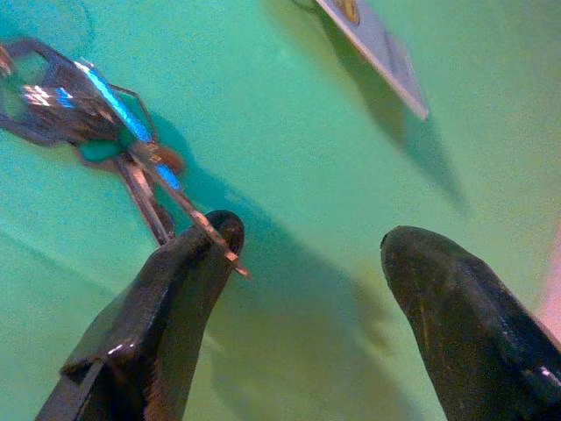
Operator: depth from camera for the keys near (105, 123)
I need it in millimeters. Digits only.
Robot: 85
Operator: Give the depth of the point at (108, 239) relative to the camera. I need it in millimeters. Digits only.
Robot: 85
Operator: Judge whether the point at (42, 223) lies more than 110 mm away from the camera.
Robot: No.
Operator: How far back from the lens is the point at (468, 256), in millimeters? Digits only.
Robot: 75
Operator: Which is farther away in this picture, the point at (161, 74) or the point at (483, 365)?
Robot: point at (161, 74)
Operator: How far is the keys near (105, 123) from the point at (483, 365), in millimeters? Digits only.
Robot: 94
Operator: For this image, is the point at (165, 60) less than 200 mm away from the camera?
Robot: Yes.
